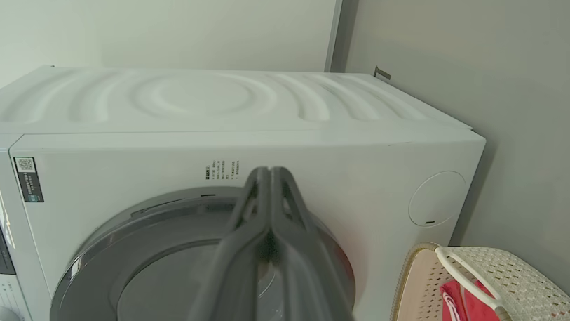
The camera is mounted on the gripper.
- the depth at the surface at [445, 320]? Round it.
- 51 centimetres
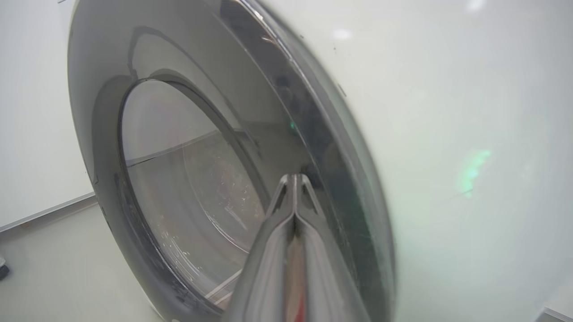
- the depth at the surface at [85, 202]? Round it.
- 87 centimetres
